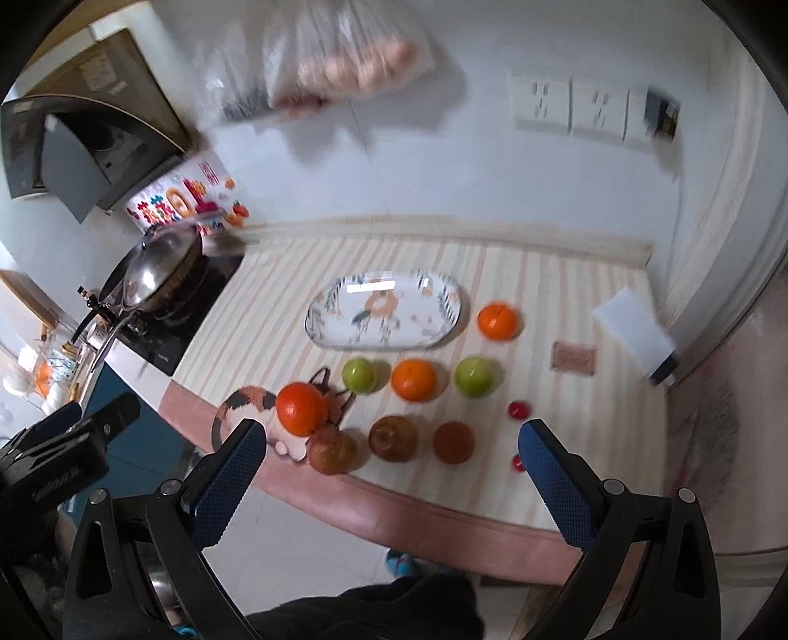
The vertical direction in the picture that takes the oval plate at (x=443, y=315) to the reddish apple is down.
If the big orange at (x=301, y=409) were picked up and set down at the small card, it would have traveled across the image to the right.
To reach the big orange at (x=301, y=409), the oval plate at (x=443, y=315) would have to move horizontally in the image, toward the left.
